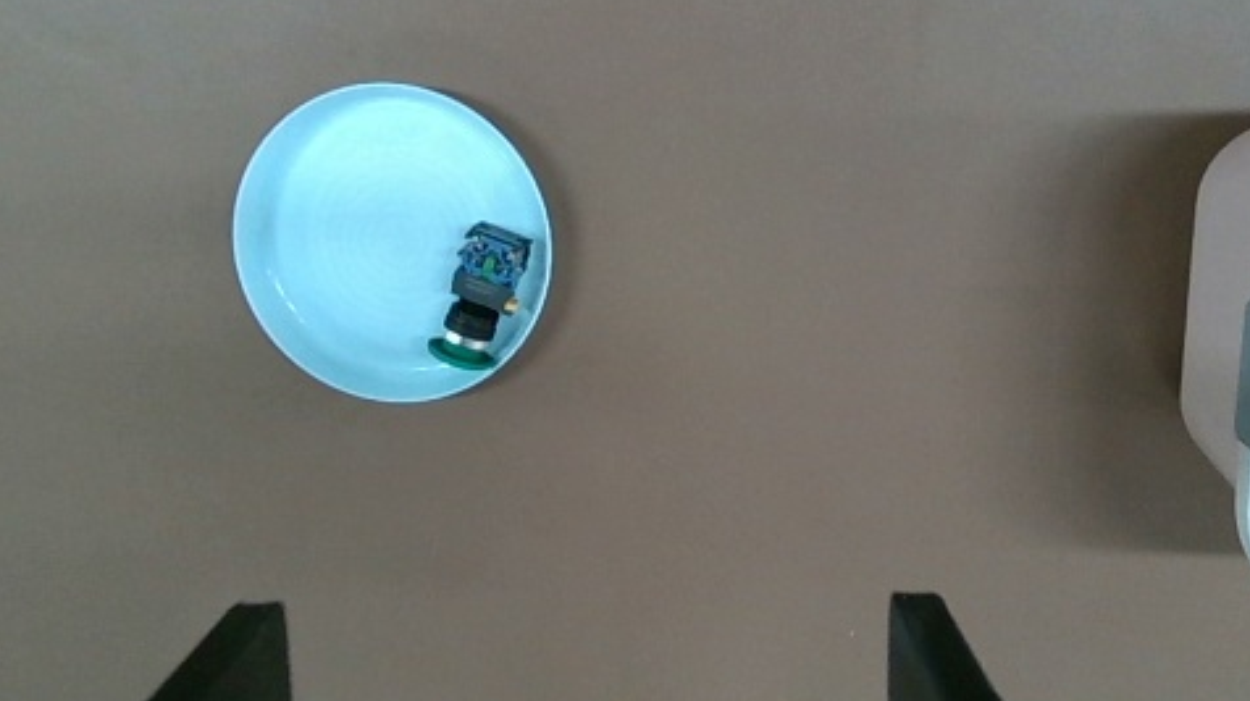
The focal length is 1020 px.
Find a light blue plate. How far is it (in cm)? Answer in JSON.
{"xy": [368, 182], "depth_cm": 58.7}
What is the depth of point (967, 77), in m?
0.55
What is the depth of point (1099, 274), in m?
0.57
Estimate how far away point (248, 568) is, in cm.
64.2
